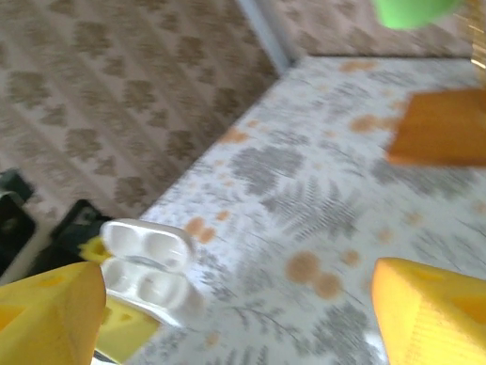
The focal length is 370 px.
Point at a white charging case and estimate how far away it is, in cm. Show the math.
Pixel: (144, 275)
Opposite edges: (150, 223), (153, 315)
Size in the image = √((153 − 150)² + (315 − 223)²) = 92 px
True size ≈ 4.6 cm
Depth = focal length × true size / size in the image = 370 × 4.6 / 92 = 18.5 cm
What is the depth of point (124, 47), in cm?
69.9
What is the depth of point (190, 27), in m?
0.760
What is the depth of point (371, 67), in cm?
64.6
